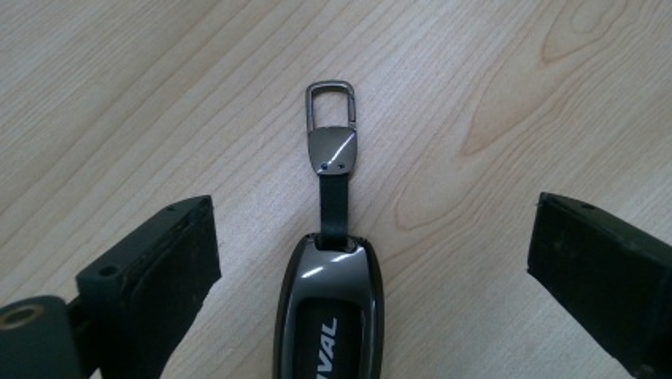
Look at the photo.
- Which object has the greater depth, the spot at (545,48) or the key fob at pixel (331,311)?
A. the spot at (545,48)
B. the key fob at pixel (331,311)
- A
- Give the depth of the spot at (634,156) relative to the camera.
A. 0.145 m
B. 0.048 m
C. 0.083 m
D. 0.252 m
- A
- What is the depth value of the spot at (372,241)?
A. 0.068 m
B. 0.699 m
C. 0.147 m
D. 0.321 m
- C
- How far does the camera sit from the spot at (429,292)?
A. 0.263 m
B. 0.144 m
C. 0.079 m
- B
